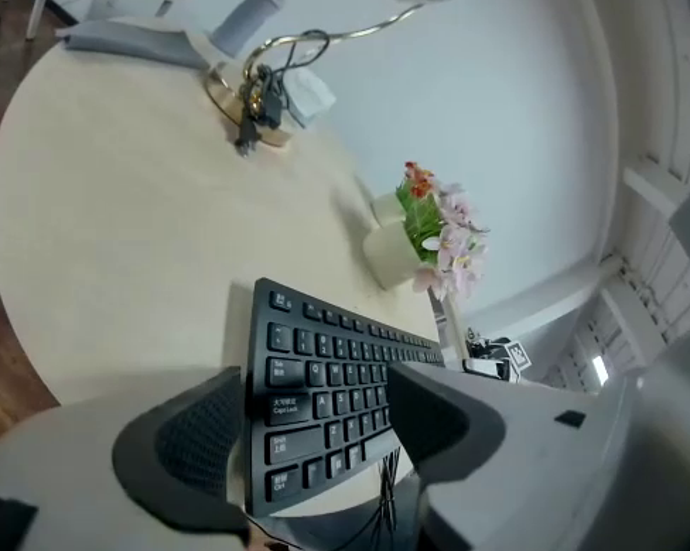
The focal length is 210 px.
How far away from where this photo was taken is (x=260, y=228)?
0.17m

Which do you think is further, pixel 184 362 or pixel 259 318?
pixel 259 318

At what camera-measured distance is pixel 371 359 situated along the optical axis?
19.2 cm

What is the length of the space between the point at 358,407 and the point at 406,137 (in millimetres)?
1372

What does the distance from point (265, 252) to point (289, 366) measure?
9.5 centimetres

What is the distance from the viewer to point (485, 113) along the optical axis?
0.95m

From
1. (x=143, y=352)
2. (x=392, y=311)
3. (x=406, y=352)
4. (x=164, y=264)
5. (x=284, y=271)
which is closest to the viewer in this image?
(x=143, y=352)

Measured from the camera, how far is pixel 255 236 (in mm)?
163

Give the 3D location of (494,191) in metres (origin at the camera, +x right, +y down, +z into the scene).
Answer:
(1.107, -0.594, 1.345)

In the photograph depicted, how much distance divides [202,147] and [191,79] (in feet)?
0.43

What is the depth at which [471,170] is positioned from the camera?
1.24 m

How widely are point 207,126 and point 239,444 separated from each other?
0.859ft

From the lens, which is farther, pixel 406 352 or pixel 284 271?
pixel 406 352

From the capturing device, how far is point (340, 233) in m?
0.31

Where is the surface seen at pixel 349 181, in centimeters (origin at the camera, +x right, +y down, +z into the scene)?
(1.5, -23.7, 50.7)

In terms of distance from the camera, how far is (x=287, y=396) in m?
0.11

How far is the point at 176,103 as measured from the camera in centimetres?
12.9

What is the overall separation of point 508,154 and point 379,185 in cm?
91.9

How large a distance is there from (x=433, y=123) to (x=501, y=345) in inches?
67.04

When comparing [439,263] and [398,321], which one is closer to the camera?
[439,263]

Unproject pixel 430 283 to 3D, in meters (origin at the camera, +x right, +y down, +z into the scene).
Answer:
(0.123, 0.012, 0.300)

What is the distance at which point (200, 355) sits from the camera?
0.09 m

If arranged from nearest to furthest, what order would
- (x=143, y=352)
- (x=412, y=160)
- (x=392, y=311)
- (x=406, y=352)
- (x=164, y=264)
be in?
(x=143, y=352), (x=164, y=264), (x=406, y=352), (x=392, y=311), (x=412, y=160)
